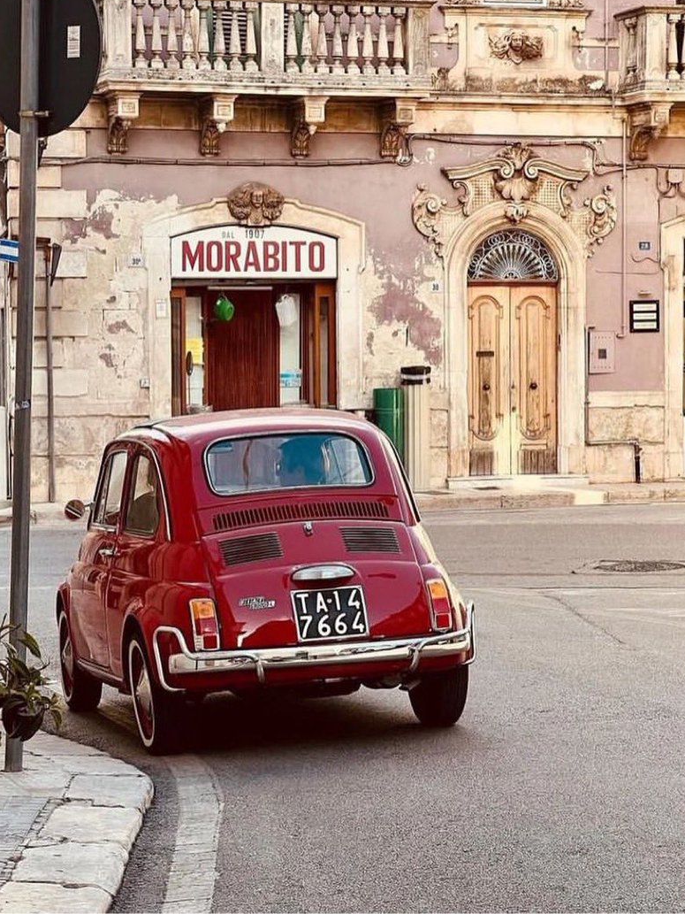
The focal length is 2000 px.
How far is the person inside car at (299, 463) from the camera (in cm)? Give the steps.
Opposite edges: (302, 435), (302, 486)
Actual size ≈ 25.0 cm
Size in the image = 486 - 435 = 51 px
Distance = focal length * actual size / size in the image = 2000 * 25.0 / 51 = 980.4 cm
